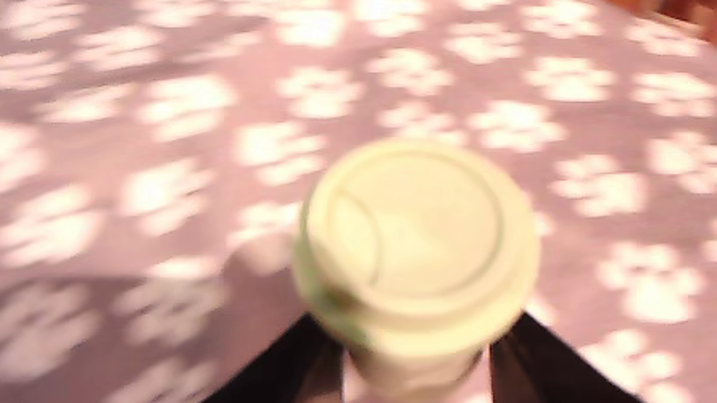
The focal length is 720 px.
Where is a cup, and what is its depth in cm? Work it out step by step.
Position in the image: (418, 308)
Edge pixels: (329, 170), (497, 339)
Size in pixels = sqrt((497 - 329)^2 + (339 - 170)^2) = 238 px
Physical size ≈ 3.3 cm
Depth = focal length * physical size / size in pixels = 720 * 3.3 / 238 = 10.0 cm
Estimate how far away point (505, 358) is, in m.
0.11
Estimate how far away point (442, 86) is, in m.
0.32
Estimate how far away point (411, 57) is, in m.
0.33
